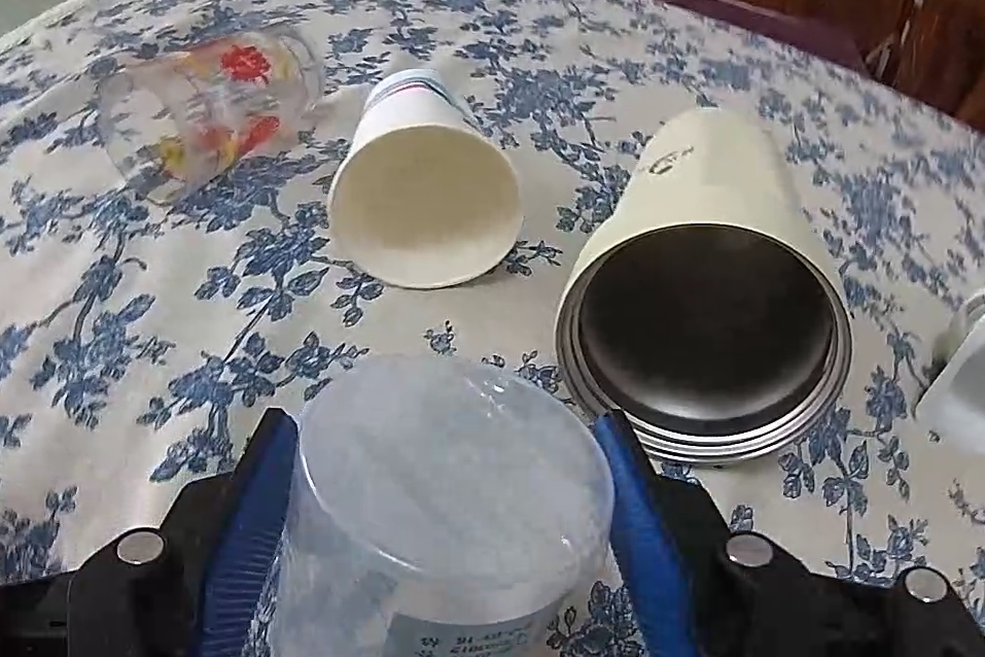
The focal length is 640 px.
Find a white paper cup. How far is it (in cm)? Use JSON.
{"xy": [422, 199], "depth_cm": 23.2}
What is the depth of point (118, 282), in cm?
23.4
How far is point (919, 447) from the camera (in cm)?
20.6
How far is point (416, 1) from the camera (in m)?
0.495
